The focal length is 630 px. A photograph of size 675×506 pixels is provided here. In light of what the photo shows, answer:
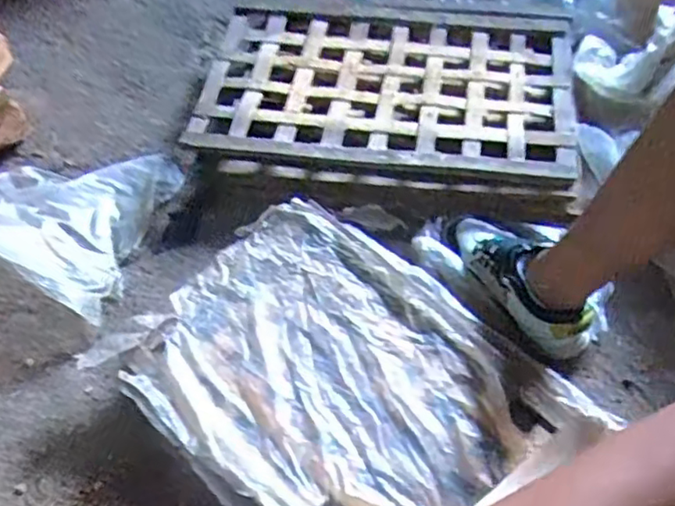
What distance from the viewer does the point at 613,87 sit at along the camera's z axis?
1.00m

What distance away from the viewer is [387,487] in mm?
675

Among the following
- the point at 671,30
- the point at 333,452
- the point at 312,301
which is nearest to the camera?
the point at 333,452

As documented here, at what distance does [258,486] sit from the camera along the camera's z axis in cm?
66.3

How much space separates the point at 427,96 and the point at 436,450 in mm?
535

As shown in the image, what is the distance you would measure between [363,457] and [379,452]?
1.9 cm

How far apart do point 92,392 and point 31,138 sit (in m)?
0.44

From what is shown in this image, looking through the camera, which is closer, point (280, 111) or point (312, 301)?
point (312, 301)

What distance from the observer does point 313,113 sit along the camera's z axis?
957mm

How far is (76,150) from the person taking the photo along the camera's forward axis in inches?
40.54

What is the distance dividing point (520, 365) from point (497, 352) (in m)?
0.03

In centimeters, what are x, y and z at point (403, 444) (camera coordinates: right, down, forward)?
(7.6, 22.0, 70.2)

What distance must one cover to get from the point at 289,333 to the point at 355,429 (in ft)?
0.48

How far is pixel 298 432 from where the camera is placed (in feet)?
2.33

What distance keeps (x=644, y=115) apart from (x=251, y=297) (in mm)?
723

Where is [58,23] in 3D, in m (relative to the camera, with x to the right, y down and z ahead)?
(-0.476, -0.390, 1.118)

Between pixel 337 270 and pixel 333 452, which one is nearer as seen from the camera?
pixel 333 452

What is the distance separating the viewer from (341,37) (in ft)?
3.39

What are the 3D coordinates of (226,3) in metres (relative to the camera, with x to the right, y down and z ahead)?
(-0.200, -0.448, 1.171)

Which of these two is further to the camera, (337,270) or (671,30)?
(671,30)

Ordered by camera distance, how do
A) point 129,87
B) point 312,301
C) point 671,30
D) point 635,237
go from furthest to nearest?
point 129,87 → point 671,30 → point 635,237 → point 312,301

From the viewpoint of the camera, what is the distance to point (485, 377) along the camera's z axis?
740mm

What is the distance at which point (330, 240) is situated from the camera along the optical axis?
0.85m
